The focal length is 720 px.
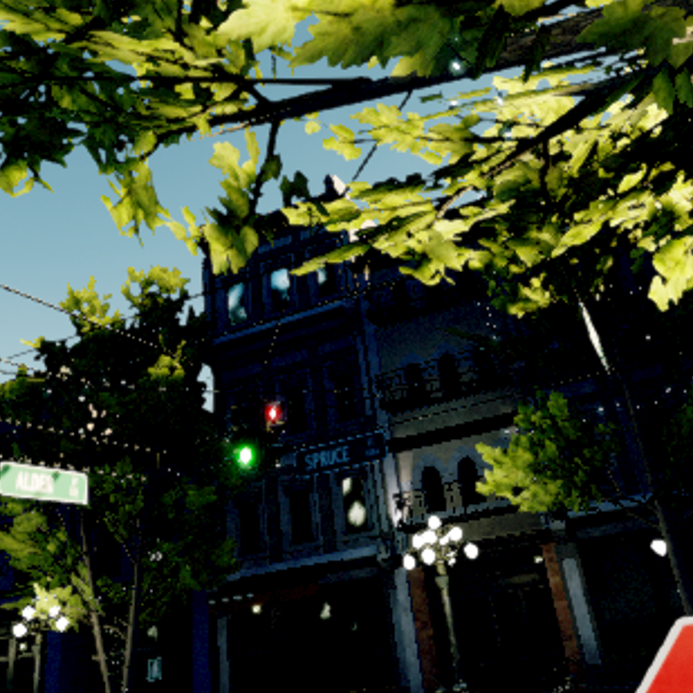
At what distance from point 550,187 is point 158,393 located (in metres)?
16.4

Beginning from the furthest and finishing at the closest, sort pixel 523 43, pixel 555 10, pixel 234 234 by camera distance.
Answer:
pixel 234 234 → pixel 523 43 → pixel 555 10

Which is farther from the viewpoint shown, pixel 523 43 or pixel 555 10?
pixel 523 43

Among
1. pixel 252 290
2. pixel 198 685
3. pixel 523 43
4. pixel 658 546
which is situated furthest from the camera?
pixel 252 290

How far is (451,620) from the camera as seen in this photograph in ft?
45.0

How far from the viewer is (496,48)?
1074mm

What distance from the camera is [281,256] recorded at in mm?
22734

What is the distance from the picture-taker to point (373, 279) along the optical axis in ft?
69.3

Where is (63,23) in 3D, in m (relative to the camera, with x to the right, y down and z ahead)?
(-0.62, -0.71, 1.52)

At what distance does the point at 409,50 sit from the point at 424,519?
1824cm

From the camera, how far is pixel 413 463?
19184 mm

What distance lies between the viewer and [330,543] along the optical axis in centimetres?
1939

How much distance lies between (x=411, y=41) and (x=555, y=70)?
0.78 m

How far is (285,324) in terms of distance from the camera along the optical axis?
70.5ft

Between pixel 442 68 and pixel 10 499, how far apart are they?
17.6 meters

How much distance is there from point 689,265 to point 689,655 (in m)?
2.23

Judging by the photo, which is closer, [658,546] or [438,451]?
[658,546]

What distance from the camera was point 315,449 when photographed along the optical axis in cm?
1281

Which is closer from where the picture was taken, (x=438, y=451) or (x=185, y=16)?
(x=185, y=16)

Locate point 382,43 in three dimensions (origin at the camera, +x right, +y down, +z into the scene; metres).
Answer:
(0.06, -0.48, 1.08)

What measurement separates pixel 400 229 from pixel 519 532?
15.8 meters

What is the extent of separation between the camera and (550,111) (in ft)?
36.9

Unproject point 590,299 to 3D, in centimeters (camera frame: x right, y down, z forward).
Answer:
(433, -89, 1249)
